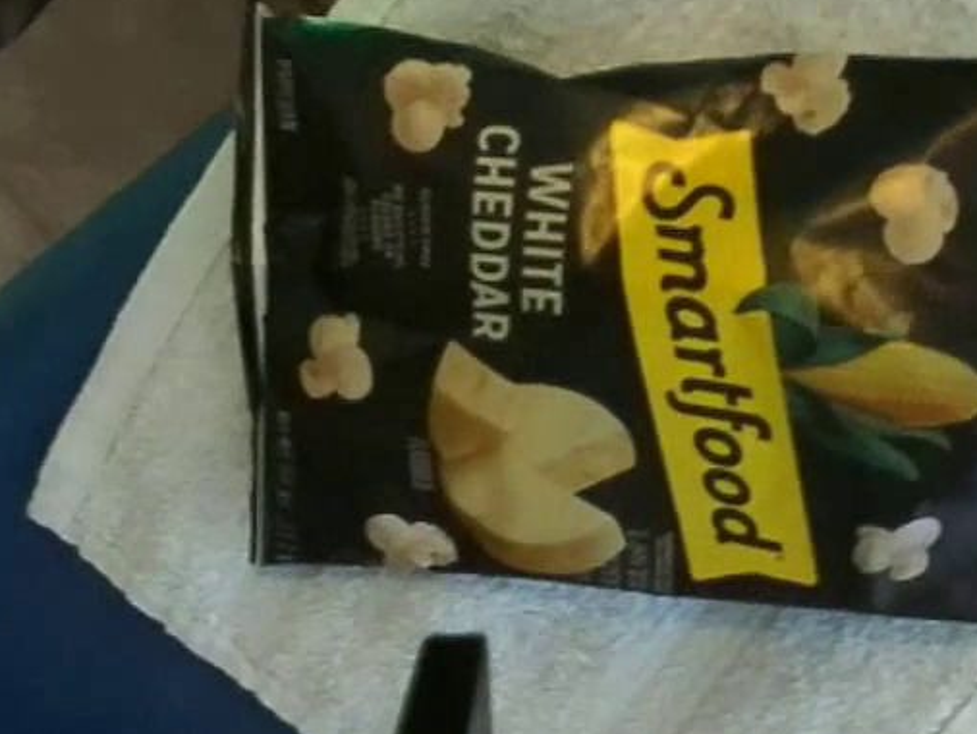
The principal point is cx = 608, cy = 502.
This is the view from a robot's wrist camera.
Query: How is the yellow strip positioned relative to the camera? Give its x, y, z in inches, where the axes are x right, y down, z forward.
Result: 0.8, -1.2, 11.4
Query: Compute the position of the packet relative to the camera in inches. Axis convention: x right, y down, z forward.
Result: -0.4, -1.6, 11.5
